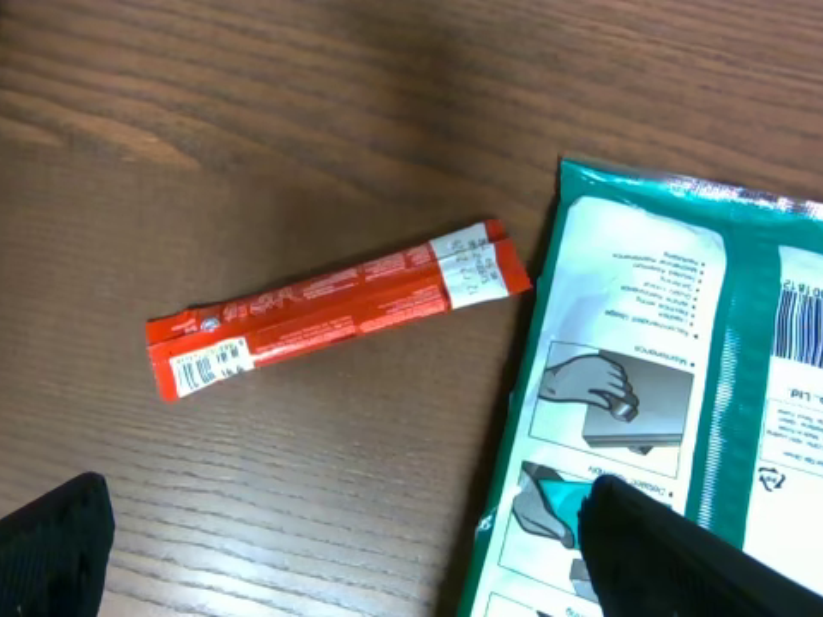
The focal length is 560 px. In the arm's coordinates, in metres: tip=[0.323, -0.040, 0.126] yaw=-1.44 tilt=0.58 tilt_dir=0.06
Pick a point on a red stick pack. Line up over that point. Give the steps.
Red stick pack: pixel (338, 305)
Where the gripper would land: (321, 430)
Error right in the picture ≈ 0.006 m
Error up in the picture ≈ 0.051 m
Picture right, in the arm's axes = (cos(yaw), sin(yaw)) = (cos(-1.44), sin(-1.44)) = (0.130, -0.991)
Picture up, in the arm's axes = (-sin(yaw), cos(yaw)) = (0.991, 0.130)
Move = error right × picture right + error up × picture up = 0.006 × (0.130, -0.991) + 0.051 × (0.991, 0.130) = (0.051, 0.001) m
Target = tip + move = (0.323, -0.040) + (0.051, 0.001) = (0.374, -0.039) m
Length of the move = √(0.051² + 0.001²) = 0.051 m
Lined up to begin with (within 0.02 m)? 0.051 ≥ 0.02, so no
